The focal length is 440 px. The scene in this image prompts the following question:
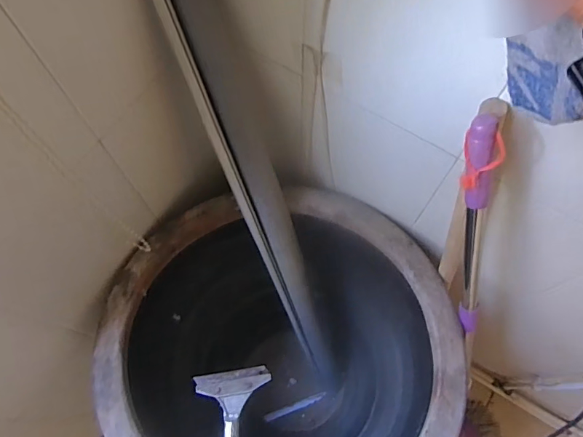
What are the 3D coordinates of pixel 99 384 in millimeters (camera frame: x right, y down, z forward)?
(-317, 275, 718)

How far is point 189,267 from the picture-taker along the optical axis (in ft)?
3.469

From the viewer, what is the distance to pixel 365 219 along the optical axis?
0.821m

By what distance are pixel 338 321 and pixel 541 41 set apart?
1.177 meters

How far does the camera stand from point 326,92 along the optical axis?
653mm

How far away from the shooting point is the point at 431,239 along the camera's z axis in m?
0.784

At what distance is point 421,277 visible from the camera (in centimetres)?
76.7

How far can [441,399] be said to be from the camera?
682 millimetres

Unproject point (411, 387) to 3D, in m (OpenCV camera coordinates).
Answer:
(0.267, 0.378, 0.940)

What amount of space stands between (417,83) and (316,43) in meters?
0.137

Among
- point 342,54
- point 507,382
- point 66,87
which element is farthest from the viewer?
point 507,382

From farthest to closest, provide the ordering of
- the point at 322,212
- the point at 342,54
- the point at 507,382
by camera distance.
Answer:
the point at 507,382 > the point at 322,212 > the point at 342,54

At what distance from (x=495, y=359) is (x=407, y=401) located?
1.186 feet

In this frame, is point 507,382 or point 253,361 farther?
point 253,361

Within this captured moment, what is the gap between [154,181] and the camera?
0.769 metres

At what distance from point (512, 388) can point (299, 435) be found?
0.638 metres

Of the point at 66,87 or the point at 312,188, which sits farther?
the point at 312,188

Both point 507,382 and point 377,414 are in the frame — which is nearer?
point 377,414

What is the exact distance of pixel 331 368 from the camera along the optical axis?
1379 millimetres

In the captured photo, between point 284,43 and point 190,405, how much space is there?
31.65 inches

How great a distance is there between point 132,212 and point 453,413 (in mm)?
620

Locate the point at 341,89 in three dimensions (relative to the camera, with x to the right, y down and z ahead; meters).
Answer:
(0.070, -0.176, 0.629)

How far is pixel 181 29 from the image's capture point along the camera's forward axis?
1.884 feet
